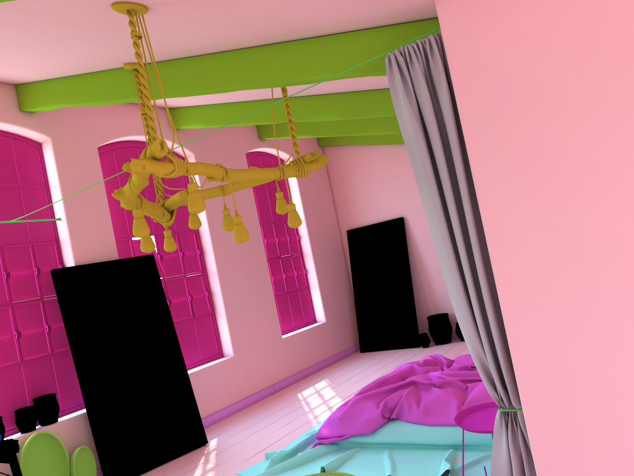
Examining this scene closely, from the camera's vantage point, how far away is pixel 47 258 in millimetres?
5791

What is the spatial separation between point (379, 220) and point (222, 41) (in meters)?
6.38

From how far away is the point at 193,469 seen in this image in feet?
17.5

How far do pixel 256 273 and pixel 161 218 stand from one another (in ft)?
12.6

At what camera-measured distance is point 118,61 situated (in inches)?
175

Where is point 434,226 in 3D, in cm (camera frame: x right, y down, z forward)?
(65, -10, 303)

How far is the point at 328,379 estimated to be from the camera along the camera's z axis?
814 centimetres

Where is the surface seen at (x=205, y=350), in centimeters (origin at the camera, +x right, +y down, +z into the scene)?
(-149, 142, 734)

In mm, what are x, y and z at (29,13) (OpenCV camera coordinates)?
(-1677, -1342, 3201)

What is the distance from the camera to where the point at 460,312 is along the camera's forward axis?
298 centimetres

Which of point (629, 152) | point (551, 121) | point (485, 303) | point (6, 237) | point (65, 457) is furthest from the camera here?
point (6, 237)

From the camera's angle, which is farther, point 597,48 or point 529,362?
point 529,362

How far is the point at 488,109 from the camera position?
2.71 m

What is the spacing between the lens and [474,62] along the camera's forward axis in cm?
273

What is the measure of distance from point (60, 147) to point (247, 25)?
11.4 feet

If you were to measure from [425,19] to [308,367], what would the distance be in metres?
6.47

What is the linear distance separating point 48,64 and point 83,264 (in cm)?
215

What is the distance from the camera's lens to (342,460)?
15.4 ft

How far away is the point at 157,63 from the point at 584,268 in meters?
3.54

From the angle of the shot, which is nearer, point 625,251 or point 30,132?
point 625,251

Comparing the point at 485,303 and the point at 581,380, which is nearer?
the point at 581,380

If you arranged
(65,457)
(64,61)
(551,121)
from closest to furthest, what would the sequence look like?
(551,121) → (64,61) → (65,457)

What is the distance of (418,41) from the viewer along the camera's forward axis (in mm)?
2943
